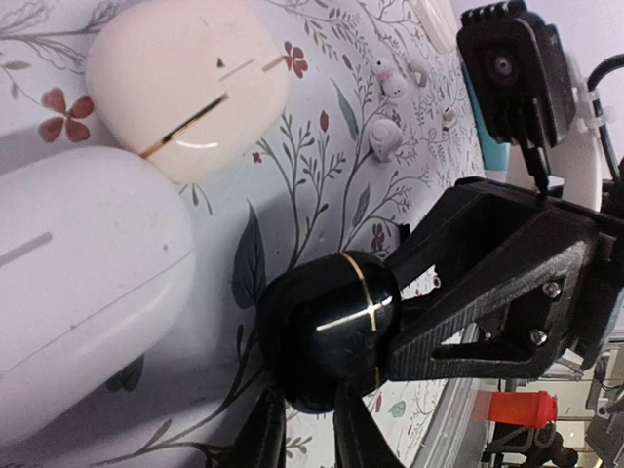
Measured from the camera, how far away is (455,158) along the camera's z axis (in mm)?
352

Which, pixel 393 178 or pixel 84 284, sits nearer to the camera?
pixel 84 284

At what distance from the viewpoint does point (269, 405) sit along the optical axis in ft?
0.260

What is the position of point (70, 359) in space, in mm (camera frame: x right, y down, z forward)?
(-35, 19, 38)

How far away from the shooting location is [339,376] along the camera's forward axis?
0.292ft

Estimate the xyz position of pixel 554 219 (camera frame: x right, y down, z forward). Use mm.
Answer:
(88, -4, 98)

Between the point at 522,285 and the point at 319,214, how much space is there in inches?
3.09

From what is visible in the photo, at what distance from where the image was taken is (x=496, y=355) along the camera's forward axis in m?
0.105

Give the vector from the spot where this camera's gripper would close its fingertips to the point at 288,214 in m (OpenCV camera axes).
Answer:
(-0.008, -0.057, 0.021)

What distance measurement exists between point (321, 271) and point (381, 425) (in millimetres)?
130

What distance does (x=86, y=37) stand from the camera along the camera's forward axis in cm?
5.9

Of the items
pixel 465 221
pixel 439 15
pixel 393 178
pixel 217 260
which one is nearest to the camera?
pixel 217 260

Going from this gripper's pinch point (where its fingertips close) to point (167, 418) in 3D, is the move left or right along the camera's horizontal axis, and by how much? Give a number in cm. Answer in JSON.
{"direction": "left", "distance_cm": 3.7}

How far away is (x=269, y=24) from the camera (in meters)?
0.113

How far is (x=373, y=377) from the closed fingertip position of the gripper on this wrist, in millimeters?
21

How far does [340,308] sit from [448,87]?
0.392 meters

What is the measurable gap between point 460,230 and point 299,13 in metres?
0.120

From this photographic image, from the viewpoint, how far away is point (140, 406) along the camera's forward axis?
0.066 m

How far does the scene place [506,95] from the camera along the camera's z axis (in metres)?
0.107

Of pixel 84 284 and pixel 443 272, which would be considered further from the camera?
pixel 443 272

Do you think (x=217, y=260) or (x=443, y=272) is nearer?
(x=217, y=260)

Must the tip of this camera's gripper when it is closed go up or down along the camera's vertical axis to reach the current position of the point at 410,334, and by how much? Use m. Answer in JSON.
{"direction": "up", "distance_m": 0.021}

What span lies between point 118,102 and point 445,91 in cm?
39.1

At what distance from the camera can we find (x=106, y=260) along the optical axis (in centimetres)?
4.4

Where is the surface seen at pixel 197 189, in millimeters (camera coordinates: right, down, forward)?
(-30, -11, 86)

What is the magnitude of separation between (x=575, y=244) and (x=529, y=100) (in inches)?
2.13

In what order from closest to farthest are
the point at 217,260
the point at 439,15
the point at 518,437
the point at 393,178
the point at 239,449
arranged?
1. the point at 239,449
2. the point at 217,260
3. the point at 393,178
4. the point at 439,15
5. the point at 518,437
